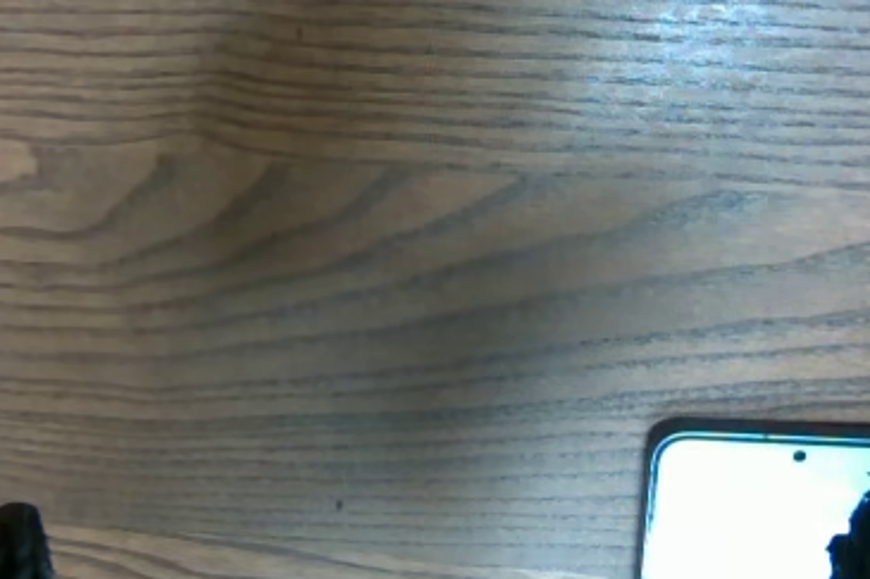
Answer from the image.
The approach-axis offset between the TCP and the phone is 94 mm.
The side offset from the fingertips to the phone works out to 91 mm right.
